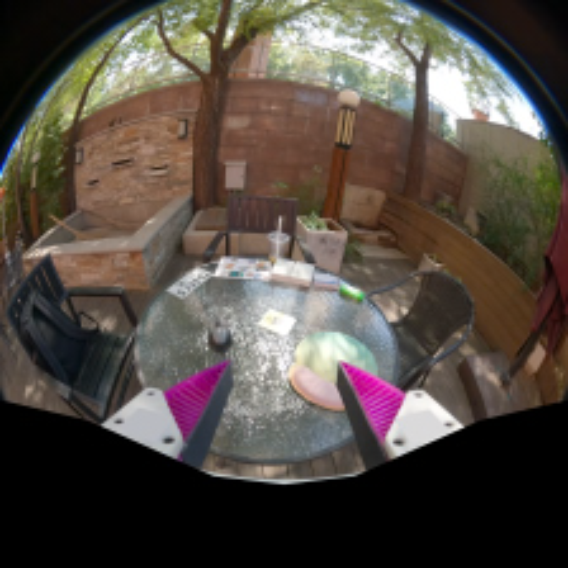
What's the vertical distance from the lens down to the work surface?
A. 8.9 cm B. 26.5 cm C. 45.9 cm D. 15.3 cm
C
